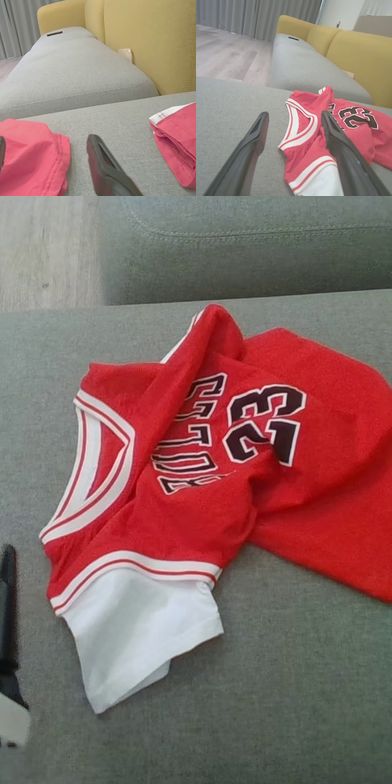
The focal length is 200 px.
Q1. Is distance camera to the garment at pixel (10,175) smaller than 31 centimetres? Return a boolean.
A1. True

Q2. Give me the range from the camera to point (189,74). [centimeters]
A2. 59.5 centimetres.

Q3. Which one is deeper in the image, point (154,81) or point (91,147)?
A3. Point (154,81).

Q4. Camera distance of point (25,83), in centimeters?
A4. 68.5 centimetres.

Q5. I'd like to know how much farther point (130,27) is than point (192,24) from where the camera is. [centimeters]
A5. 41.4 centimetres.

Q6. please estimate depth for point (168,65)
[centimeters]
A6. 64.5 centimetres.

